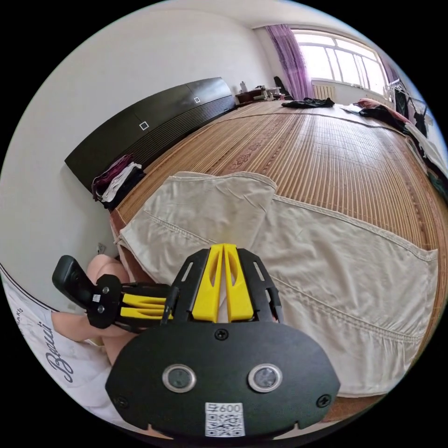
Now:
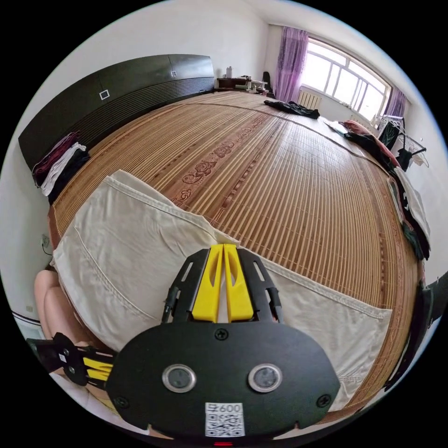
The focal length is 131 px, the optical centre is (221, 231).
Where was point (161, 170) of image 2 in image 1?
[211, 166]
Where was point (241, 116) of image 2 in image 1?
[264, 121]
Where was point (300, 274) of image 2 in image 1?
[332, 210]
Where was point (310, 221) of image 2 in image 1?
[332, 175]
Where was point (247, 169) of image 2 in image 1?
[275, 152]
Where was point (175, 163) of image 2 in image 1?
[220, 161]
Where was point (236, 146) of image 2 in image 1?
[264, 141]
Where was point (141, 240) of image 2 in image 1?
[202, 201]
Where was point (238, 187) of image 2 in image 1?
[270, 164]
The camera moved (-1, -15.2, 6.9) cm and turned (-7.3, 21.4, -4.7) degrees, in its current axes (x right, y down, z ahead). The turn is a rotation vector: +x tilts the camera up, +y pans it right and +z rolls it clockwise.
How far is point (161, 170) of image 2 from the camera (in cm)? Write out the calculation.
Match in image 1: (211, 166)
Lens distortion: too large to triangulate
Estimated depth ≈ 37.2 cm
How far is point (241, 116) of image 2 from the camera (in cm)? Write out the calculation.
Match in image 1: (264, 121)
Lens distortion: too large to triangulate
Estimated depth ≈ 57.4 cm
